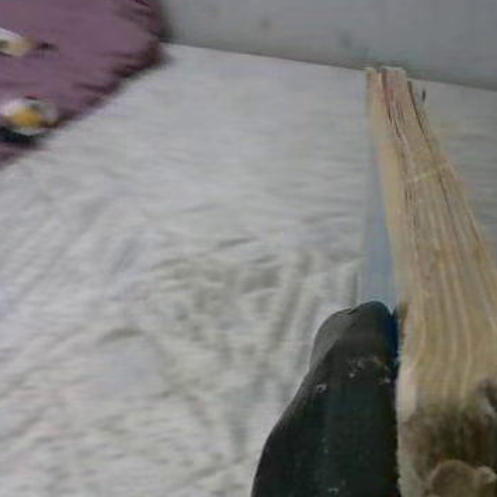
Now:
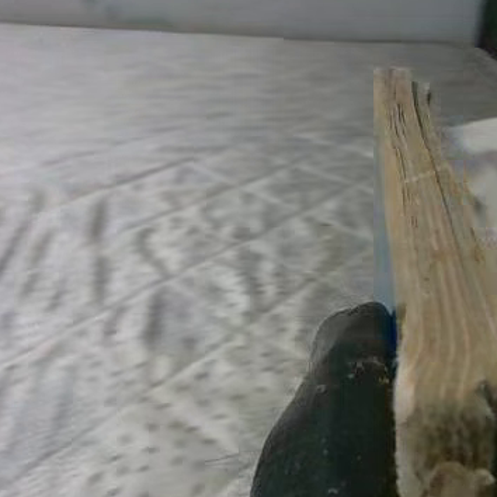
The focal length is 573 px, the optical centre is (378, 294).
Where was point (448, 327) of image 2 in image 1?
moved
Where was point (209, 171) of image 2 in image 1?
hidden
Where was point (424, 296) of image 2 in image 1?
moved
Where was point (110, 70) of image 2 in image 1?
[359, 120]
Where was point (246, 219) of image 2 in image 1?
hidden
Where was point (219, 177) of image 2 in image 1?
hidden
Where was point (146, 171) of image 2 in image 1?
hidden
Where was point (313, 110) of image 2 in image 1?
out of view
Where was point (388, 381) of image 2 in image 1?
on the gripper
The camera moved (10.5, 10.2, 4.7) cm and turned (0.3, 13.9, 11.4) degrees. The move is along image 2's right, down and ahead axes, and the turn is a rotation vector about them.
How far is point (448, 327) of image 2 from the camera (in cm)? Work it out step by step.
In image 1: it moved, so can't triangulate
Estimated depth ≈ 6.5 cm
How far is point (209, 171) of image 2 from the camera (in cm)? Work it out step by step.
In image 1: hidden, so can't triangulate
Estimated depth ≈ 70.3 cm
